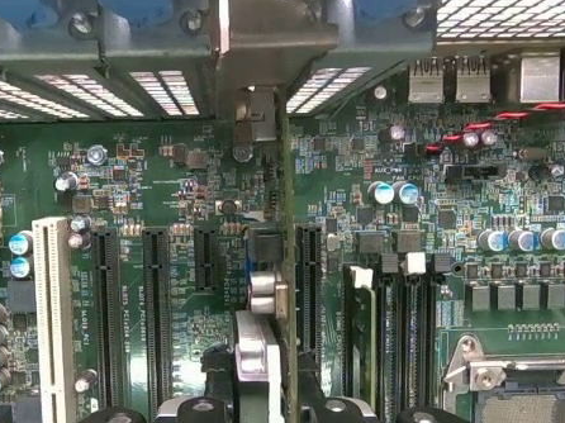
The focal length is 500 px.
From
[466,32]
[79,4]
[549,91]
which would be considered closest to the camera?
[79,4]

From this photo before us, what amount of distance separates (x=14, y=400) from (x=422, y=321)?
6.77 inches

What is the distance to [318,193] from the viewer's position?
8.09 inches

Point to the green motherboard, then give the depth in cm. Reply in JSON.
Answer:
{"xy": [172, 200], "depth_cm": 19.9}

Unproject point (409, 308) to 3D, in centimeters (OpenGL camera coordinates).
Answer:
(5.2, -4.0, -21.0)

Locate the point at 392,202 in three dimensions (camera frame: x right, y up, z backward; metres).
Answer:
(0.044, 0.004, -0.209)

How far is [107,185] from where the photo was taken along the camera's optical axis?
19.5 cm

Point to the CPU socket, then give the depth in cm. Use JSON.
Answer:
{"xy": [532, 384], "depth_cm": 22.0}

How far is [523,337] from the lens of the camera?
0.219m

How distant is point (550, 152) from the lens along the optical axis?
215mm

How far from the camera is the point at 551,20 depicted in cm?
15.2

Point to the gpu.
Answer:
(261,357)

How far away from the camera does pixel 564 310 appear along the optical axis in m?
0.221

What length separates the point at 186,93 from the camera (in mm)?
133

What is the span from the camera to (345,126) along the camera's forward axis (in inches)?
8.06

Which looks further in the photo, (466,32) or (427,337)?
(427,337)

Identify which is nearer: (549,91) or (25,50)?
(25,50)

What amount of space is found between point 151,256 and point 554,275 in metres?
0.167

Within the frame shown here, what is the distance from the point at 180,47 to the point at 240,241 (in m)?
0.120

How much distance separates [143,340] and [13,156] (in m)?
0.092
